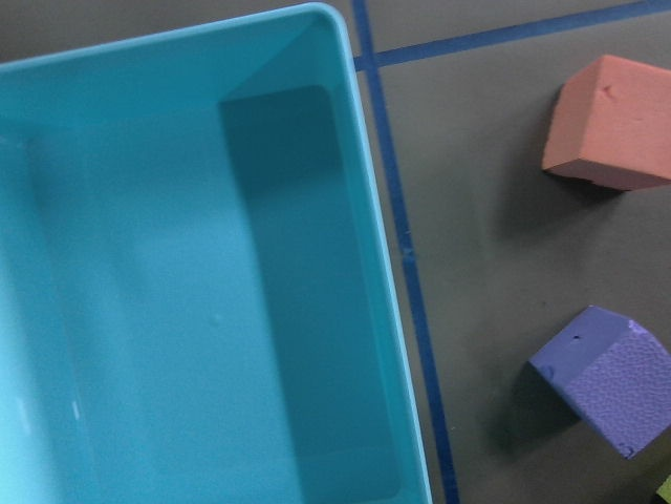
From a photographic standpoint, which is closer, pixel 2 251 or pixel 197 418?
pixel 2 251

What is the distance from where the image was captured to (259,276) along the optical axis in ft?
1.13

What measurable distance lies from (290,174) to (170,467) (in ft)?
0.76

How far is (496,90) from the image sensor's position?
33.5 cm

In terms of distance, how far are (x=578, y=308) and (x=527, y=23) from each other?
200 mm

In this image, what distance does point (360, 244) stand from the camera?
13.41 inches

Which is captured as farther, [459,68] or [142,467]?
[142,467]

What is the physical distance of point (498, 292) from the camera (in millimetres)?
344

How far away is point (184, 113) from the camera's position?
0.34 meters

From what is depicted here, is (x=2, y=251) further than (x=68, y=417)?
No

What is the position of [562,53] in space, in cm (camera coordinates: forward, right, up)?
(33.3, 15.5, 13.8)

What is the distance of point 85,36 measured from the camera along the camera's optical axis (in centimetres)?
33.8

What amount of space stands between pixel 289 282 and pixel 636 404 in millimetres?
230

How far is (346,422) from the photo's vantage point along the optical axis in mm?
352

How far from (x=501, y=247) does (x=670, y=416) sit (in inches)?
5.58

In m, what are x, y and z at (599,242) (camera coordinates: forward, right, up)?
(0.341, 0.184, 0.009)

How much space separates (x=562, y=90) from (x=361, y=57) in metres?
0.14

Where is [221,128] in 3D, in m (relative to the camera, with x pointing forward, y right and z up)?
(0.339, -0.079, 0.088)

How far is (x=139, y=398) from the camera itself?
353mm

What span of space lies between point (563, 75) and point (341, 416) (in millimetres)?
284

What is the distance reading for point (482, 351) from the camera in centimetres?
34.7
